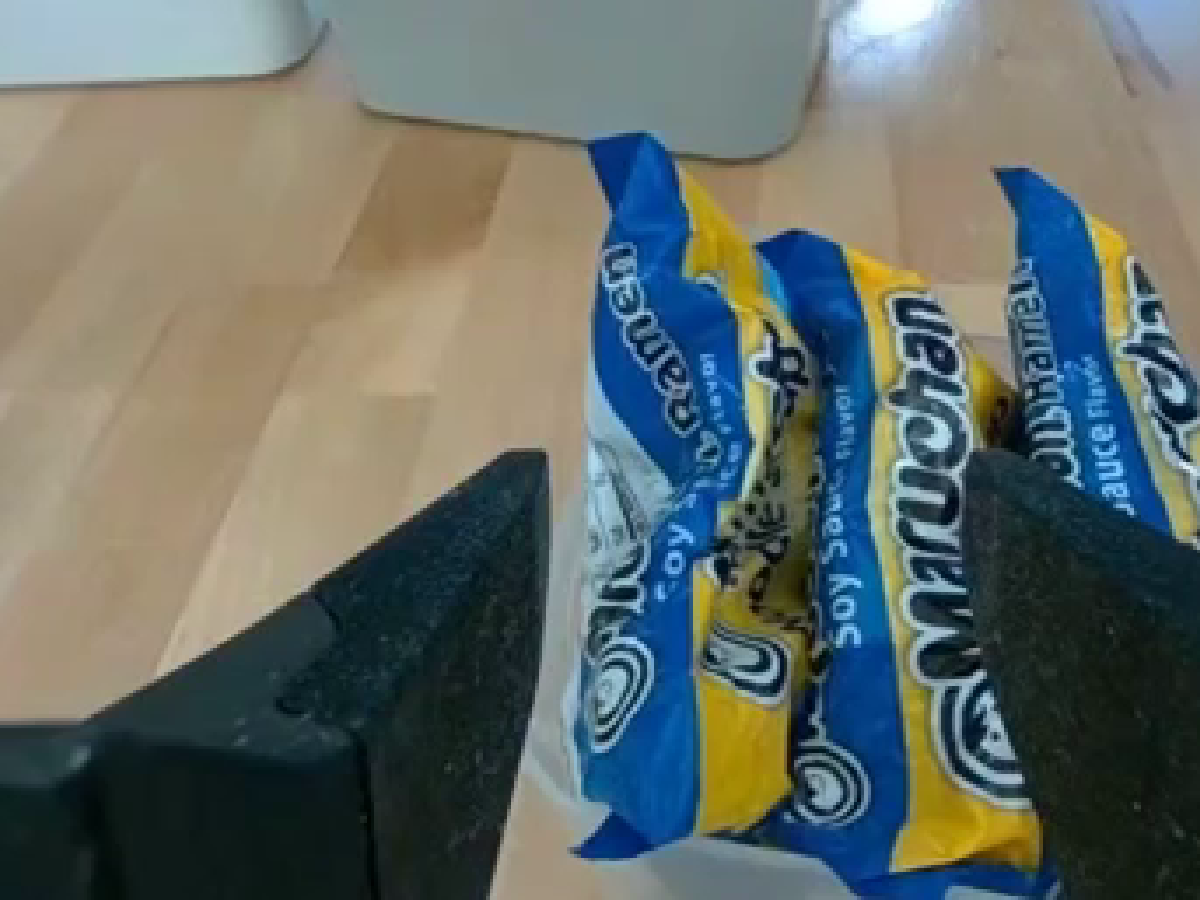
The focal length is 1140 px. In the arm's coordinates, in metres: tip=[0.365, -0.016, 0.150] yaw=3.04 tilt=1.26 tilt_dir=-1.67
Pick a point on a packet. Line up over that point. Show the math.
Packet: at (1114, 418)
Spot straight below the gripper: (736, 806)
Error right in the image ≈ 0.068 m
Error up in the image ≈ 0.062 m
Image right, in the arm's axes = (cos(yaw), sin(yaw)) = (cos(3.04), sin(3.04)) = (-0.995, 0.101)
Image up, in the arm's axes = (-sin(yaw), cos(yaw)) = (-0.101, -0.995)
Move = error right × image right + error up × image up = 0.068 × (-0.995, 0.101) + 0.062 × (-0.101, -0.995) = (-0.074, -0.055) m
Goal = tip + move = (0.365, -0.016) + (-0.074, -0.055) = (0.291, -0.071) m
Distance to move = √((-0.074)² + (-0.055)²) = 0.092 m
Lined up before moving (within 0.02 m)? 0.092 ≥ 0.02, so no
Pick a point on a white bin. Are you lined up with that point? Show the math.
White bin: at (547, 40)
Spot straight below the gripper: (736, 806)
Error right in the image ≈ -0.047 m
Error up in the image ≈ 0.292 m
Image right, in the arm's axes = (cos(yaw), sin(yaw)) = (cos(3.04), sin(3.04)) = (-0.995, 0.101)
Image up, in the arm's axes = (-sin(yaw), cos(yaw)) = (-0.101, -0.995)
Move = error right × image right + error up × image up = -0.047 × (-0.995, 0.101) + 0.292 × (-0.101, -0.995) = (0.017, -0.295) m
Goal = tip + move = (0.365, -0.016) + (0.017, -0.295) = (0.382, -0.311) m
Distance to move = √(0.017² + (-0.295)²) = 0.295 m
Lined up (within 0.02 m)? 0.295 ≥ 0.02, so no
